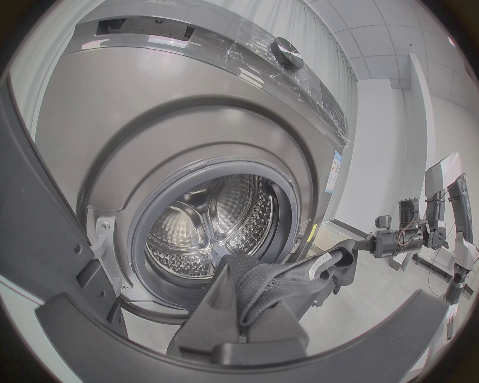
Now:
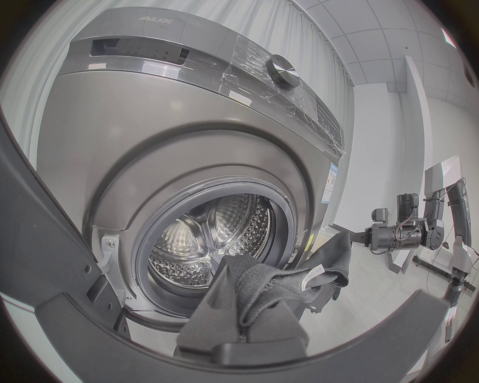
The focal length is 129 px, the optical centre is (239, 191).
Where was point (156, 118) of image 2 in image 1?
[158, 90]
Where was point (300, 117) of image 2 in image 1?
[304, 99]
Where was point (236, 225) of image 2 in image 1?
[237, 217]
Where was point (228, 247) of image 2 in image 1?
[229, 238]
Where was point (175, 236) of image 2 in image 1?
[175, 226]
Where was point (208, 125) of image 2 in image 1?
[212, 100]
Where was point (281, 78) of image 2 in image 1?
[286, 59]
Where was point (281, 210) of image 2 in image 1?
[284, 195]
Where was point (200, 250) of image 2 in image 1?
[200, 241]
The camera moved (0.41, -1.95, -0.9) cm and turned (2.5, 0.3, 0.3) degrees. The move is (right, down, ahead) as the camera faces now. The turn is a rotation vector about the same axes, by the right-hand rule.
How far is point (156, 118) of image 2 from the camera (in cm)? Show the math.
Match in image 1: (158, 90)
Lens distortion: too large to triangulate
Estimated depth ≈ 10.3 cm
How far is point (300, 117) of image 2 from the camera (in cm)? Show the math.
Match in image 1: (304, 99)
Lens distortion: too large to triangulate
Estimated depth ≈ 18.8 cm
